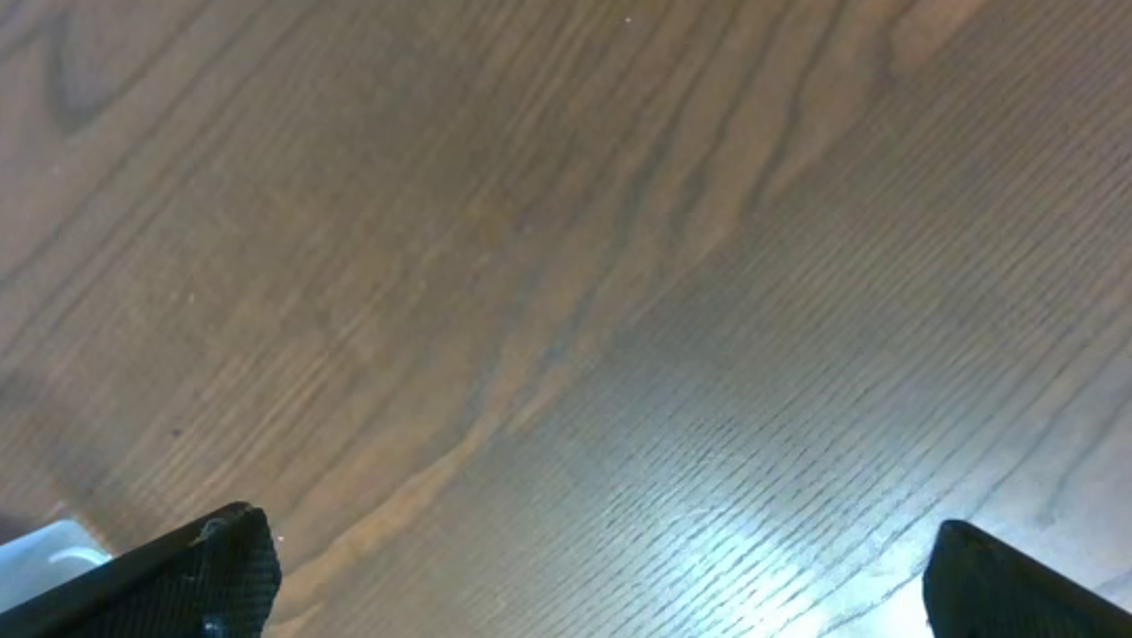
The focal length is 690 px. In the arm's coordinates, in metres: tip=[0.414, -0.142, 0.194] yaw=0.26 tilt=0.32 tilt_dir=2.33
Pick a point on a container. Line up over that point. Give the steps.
Container: pixel (9, 577)
Going straight down, the gripper lands at: (667, 331)
Gap right in the image ≈ -0.334 m
Gap up in the image ≈ -0.139 m
Image right, in the arm's axes = (cos(yaw), sin(yaw)) = (cos(0.26), sin(0.26)) = (0.966, 0.257)
Image up, in the arm's axes = (-sin(yaw), cos(yaw)) = (-0.257, 0.966)
Move = gap right × image right + gap up × image up = -0.334 × (0.966, 0.257) + (-0.139) × (-0.257, 0.966) = (-0.287, -0.220) m
Target = tip + move = (0.414, -0.142) + (-0.287, -0.220) = (0.127, -0.362) m
Length of the move = √((-0.287)² + (-0.220)²) = 0.362 m
Lined up before the move (within 0.02 m)? 0.362 ≥ 0.02, so no
